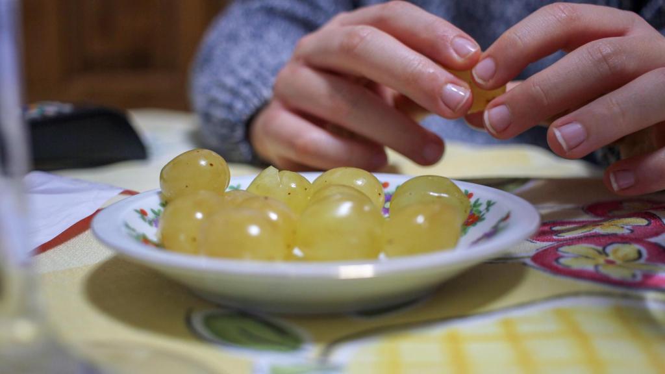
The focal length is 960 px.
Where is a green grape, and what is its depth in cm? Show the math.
Pixel: (242, 236)
Endpoints: (200, 230), (284, 241)
Size in the image = √((284 − 200)² + (241 − 230)²) = 85 px
Actual size ≈ 2.5 cm
Distance from the camera = focal length × actual size / size in the image = 960 × 2.5 / 85 = 28.2 cm
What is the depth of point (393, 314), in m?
0.283
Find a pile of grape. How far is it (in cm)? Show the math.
Pixel: (302, 213)
Endpoints: (167, 208), (462, 221)
Size in the image = √((462 − 167)² + (221 − 208)²) = 295 px
Actual size ≈ 9.2 cm
Distance from the camera = focal length × actual size / size in the image = 960 × 9.2 / 295 = 29.9 cm
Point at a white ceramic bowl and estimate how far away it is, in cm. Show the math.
Pixel: (317, 276)
Endpoints: (105, 243), (537, 226)
Size in the image = √((537 − 105)² + (243 − 226)²) = 432 px
Actual size ≈ 12.3 cm
Distance from the camera = focal length × actual size / size in the image = 960 × 12.3 / 432 = 27.3 cm
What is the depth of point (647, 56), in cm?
39.1
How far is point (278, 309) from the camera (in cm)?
28.0
